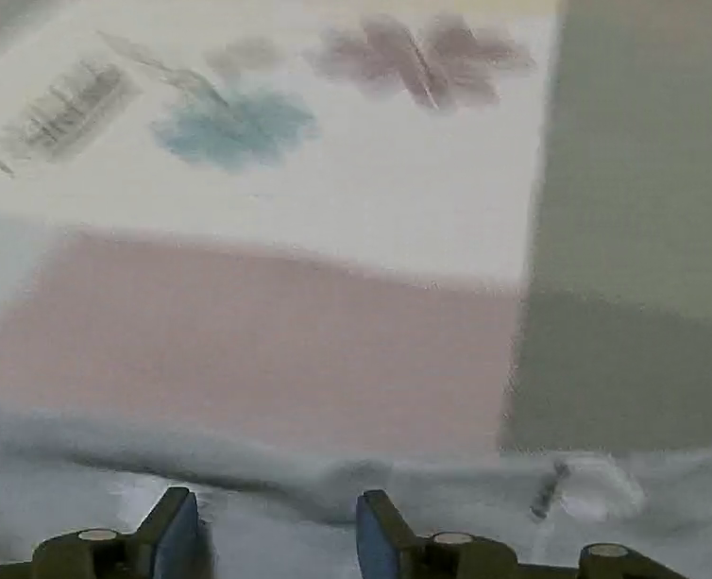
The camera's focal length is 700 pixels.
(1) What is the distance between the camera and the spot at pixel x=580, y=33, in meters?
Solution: Approx. 0.371 m.
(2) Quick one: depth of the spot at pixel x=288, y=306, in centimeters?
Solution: Approx. 22.7 cm.
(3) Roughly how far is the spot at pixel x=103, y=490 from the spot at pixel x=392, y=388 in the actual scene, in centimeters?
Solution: Approx. 8.6 cm.
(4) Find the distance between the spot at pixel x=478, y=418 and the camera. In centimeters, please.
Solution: Approx. 19.2 cm.
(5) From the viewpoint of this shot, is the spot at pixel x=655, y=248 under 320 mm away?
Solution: Yes.
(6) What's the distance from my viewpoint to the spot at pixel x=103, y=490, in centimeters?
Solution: Approx. 17.0 cm.
